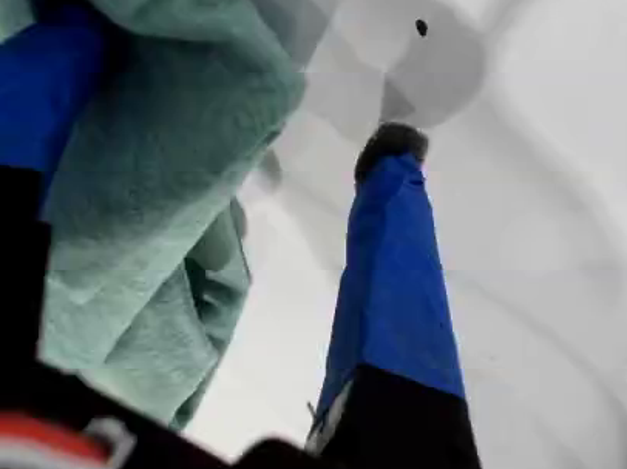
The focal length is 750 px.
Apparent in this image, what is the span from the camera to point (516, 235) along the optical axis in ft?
0.624

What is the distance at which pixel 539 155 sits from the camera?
0.571ft

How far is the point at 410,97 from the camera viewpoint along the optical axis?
177mm

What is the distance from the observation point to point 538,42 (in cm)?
15.8

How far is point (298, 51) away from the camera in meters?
0.180

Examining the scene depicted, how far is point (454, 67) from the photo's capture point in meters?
0.168

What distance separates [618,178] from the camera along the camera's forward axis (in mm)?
170

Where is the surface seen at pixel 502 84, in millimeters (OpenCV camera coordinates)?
(42, -34, 167)

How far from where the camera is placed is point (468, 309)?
211 millimetres

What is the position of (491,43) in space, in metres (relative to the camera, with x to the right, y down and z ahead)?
(0.039, -0.042, 0.162)

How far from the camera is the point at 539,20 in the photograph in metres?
0.155

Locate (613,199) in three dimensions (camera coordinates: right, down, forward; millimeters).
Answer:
(71, -8, 174)
